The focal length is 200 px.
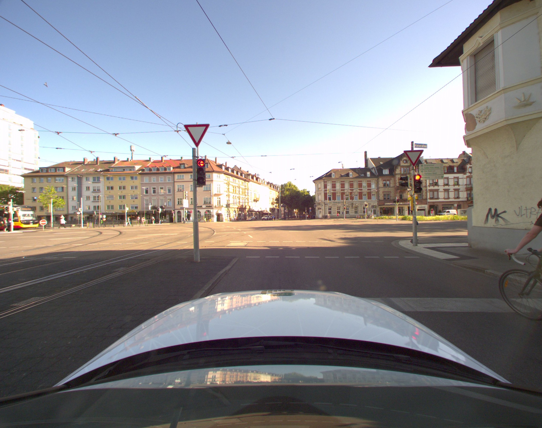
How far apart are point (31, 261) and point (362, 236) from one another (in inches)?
586

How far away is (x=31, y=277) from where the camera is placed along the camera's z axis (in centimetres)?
492

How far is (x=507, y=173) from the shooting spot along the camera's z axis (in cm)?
641

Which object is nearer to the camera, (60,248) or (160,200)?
(60,248)

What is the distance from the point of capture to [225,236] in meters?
13.0

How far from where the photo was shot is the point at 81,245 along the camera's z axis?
35.1ft

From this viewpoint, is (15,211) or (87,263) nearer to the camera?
(87,263)

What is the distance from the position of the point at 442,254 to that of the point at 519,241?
504 centimetres

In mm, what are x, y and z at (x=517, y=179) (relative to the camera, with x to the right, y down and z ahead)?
(7359, -984, 6148)

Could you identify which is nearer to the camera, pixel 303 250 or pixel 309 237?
pixel 303 250

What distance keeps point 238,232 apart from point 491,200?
14.0 meters

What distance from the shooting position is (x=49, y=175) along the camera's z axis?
58.1m

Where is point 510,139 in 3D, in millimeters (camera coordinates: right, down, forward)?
(7199, -2206, 6191)

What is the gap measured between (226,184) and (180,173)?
13.0 meters

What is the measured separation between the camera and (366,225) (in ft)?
70.0

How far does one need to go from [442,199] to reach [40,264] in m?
74.4

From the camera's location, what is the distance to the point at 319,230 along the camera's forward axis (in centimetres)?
1721

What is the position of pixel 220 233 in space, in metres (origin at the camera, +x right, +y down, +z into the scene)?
(-4.07, 1.57, 15.27)

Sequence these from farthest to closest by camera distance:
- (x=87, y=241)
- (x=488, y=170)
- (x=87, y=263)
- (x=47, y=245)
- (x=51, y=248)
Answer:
1. (x=87, y=241)
2. (x=47, y=245)
3. (x=51, y=248)
4. (x=488, y=170)
5. (x=87, y=263)

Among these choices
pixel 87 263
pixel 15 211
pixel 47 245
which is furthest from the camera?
pixel 15 211

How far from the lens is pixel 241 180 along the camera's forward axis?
234 feet

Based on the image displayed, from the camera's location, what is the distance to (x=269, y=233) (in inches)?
588

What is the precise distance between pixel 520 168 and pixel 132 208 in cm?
7182
